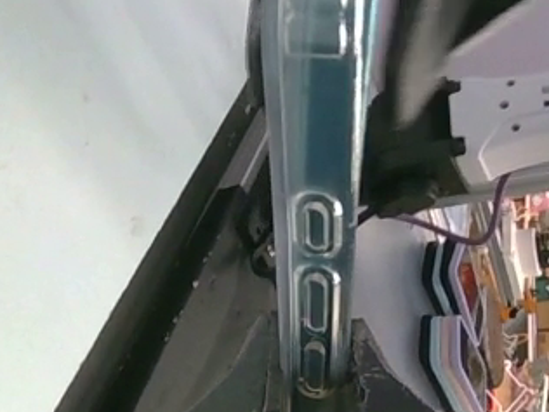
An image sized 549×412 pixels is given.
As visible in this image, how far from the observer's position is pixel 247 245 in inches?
19.04

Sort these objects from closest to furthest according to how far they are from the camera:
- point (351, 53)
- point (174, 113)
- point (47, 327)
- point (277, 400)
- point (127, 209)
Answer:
point (351, 53)
point (277, 400)
point (47, 327)
point (127, 209)
point (174, 113)

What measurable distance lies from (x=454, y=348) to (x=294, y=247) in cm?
79.6

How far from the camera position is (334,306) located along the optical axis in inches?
3.90

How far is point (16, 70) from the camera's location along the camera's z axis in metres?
0.326

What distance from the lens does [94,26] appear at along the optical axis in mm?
383

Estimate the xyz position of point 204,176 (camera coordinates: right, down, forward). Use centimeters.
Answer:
(-4.6, -1.9, 46.1)

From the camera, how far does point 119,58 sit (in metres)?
0.398

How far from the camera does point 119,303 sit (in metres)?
0.363

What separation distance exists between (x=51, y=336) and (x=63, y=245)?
0.044 m

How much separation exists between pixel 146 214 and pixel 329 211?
31.6 centimetres

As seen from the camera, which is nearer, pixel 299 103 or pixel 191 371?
pixel 299 103

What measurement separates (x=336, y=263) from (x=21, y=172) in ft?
0.835

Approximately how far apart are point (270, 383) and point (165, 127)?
34.1 centimetres

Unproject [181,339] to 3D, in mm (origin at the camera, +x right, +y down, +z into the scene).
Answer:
(-54, 79, 399)

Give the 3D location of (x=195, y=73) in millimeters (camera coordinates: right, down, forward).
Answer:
(-53, -89, 472)

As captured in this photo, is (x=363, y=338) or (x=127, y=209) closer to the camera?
(x=363, y=338)

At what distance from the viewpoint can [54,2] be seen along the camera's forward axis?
357mm

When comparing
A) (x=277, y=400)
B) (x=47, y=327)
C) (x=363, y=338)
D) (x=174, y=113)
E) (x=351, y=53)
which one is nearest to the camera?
(x=351, y=53)

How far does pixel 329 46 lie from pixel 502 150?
39.5 centimetres

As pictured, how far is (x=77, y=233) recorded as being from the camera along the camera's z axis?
34.2cm

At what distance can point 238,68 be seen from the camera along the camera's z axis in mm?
530

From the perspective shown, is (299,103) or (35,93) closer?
(299,103)
